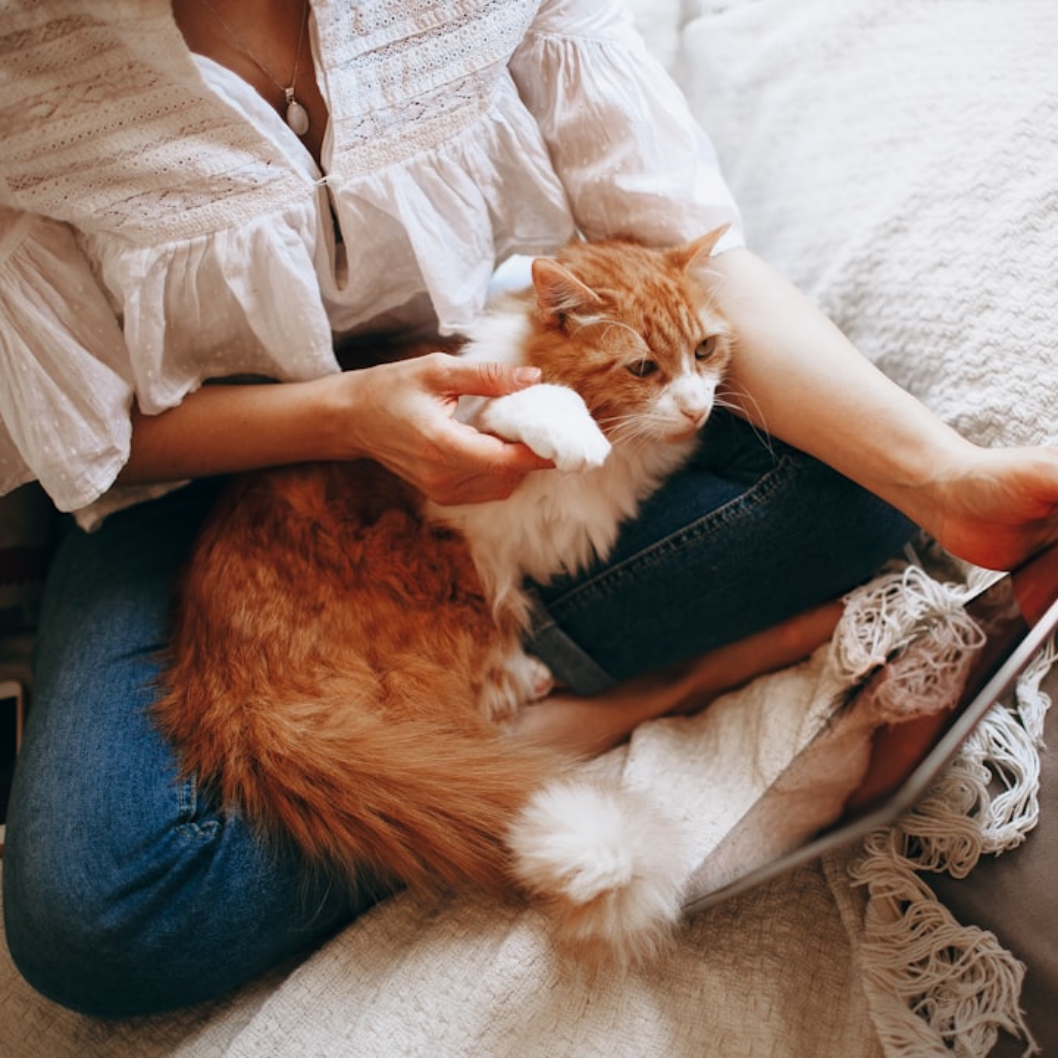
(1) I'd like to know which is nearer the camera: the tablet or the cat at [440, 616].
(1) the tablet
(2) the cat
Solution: (1) the tablet
